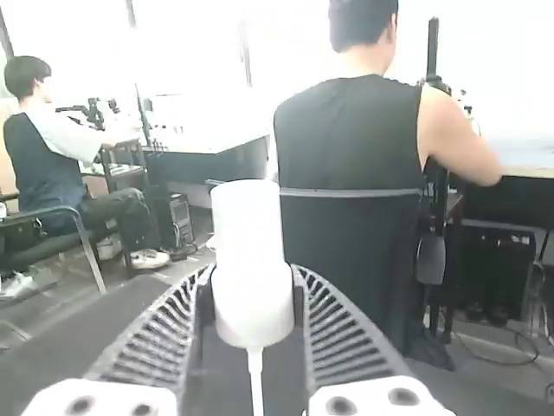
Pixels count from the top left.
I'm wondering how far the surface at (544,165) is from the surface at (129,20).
269.1 cm
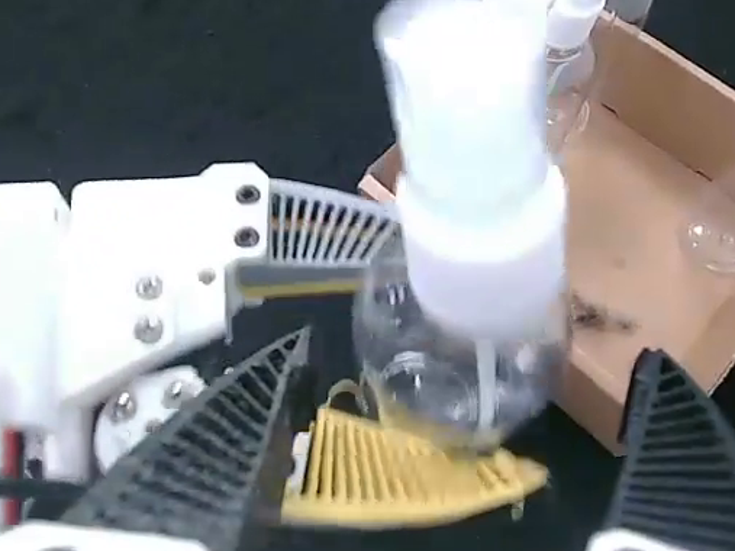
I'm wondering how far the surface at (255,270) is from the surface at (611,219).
21.5 cm
